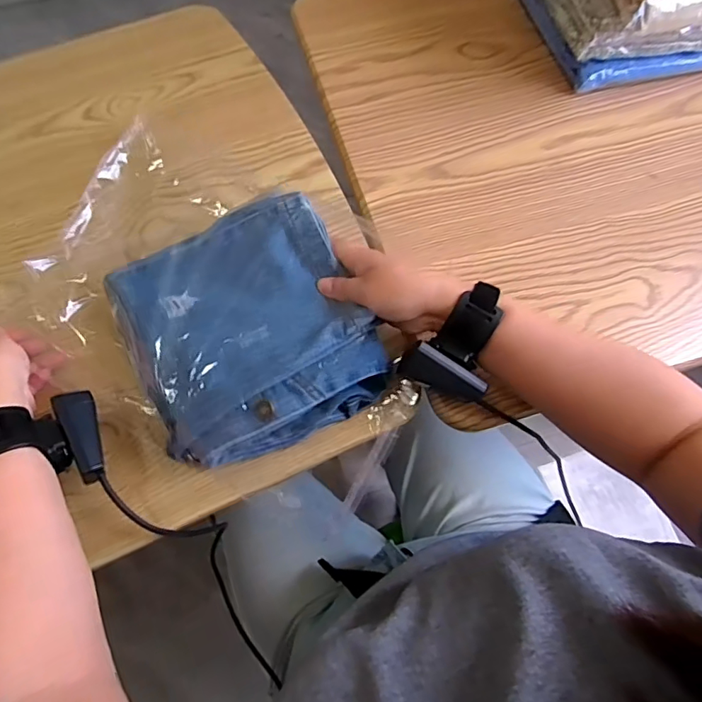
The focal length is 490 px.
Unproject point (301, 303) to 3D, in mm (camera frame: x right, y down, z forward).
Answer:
(-42, -41, 424)

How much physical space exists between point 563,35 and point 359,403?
0.49 metres

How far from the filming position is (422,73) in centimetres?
58.8

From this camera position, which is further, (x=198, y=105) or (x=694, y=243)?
(x=198, y=105)

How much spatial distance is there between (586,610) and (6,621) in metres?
0.30

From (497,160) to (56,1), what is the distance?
1.86 metres

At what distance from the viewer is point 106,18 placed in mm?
1694

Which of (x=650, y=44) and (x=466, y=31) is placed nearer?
(x=650, y=44)

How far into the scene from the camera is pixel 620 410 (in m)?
0.36

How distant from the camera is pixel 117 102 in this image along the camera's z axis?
1.895 ft

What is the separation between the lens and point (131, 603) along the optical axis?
1.02 meters

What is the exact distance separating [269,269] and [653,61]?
50.7 centimetres

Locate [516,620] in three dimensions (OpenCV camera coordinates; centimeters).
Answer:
(8.4, 13.6, 24.9)

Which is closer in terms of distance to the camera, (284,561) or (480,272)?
(480,272)

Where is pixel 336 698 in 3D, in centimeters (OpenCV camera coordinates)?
(-0.7, 17.8, 25.2)

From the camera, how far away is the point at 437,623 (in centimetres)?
27.9

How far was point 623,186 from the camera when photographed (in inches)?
20.97

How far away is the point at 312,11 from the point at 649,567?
676 millimetres

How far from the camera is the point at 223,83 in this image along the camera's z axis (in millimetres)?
580

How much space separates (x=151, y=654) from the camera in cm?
99.9

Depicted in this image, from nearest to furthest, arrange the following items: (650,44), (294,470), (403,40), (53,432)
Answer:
1. (53,432)
2. (294,470)
3. (650,44)
4. (403,40)

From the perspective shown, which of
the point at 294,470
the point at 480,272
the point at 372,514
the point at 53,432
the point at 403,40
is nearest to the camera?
the point at 53,432

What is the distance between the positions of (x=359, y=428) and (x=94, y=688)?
0.26 m
